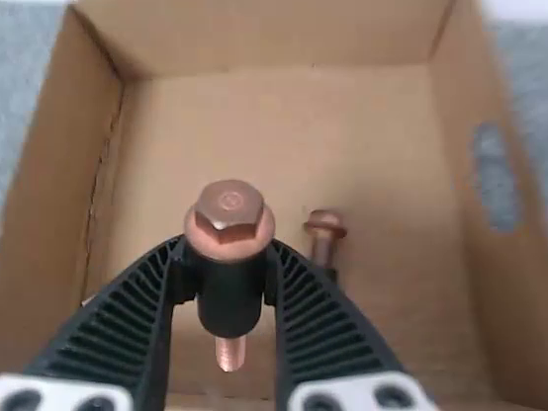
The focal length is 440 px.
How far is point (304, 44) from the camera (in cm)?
24.8
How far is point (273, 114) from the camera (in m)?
0.262
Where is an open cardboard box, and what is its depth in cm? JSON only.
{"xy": [274, 17], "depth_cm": 23.1}
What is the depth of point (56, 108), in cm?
22.4
